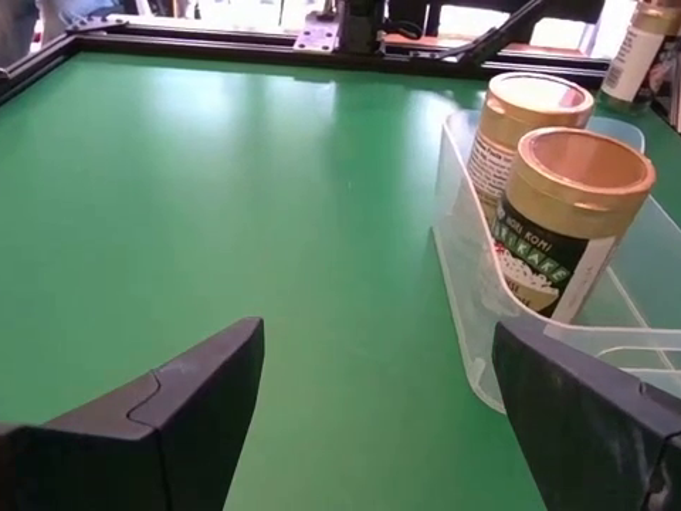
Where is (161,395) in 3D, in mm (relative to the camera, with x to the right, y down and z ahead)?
(-26, 20, 66)

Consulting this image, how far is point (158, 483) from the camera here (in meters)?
0.06

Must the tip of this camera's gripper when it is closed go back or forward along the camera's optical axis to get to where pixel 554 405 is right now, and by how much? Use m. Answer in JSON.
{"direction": "back", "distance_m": 0.028}

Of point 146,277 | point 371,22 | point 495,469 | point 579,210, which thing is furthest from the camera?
point 371,22

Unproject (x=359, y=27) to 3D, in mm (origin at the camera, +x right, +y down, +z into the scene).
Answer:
(23, -280, 566)

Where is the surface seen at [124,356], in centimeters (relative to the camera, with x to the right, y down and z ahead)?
(-11.5, 5.4, 24.1)

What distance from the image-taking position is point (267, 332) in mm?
260

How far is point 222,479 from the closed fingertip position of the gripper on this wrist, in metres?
0.05

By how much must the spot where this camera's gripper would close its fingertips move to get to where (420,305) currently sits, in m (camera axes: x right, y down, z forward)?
(0.040, 0.011, 0.174)

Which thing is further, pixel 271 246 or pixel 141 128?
pixel 141 128

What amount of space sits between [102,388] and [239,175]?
20.7 centimetres

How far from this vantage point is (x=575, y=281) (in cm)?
20.6

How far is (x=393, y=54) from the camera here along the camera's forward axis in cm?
58.2

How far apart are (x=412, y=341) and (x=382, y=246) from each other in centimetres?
8.4

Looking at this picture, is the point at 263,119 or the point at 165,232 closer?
the point at 165,232

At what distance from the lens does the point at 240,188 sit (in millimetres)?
368

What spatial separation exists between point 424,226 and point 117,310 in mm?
216

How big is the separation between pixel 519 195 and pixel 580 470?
0.14 metres

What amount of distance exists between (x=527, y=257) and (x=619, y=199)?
0.140 feet

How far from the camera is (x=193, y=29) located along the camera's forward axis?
0.62m

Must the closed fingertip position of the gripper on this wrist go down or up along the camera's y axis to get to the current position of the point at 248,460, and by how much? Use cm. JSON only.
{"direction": "down", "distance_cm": 7.2}

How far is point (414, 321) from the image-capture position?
0.27 metres

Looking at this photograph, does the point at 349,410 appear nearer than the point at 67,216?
Yes

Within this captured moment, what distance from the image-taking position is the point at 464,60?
22.61 inches

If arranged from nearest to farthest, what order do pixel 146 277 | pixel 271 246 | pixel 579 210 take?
1. pixel 579 210
2. pixel 146 277
3. pixel 271 246

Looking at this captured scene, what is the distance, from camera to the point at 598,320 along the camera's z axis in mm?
280

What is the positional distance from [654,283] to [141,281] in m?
0.30
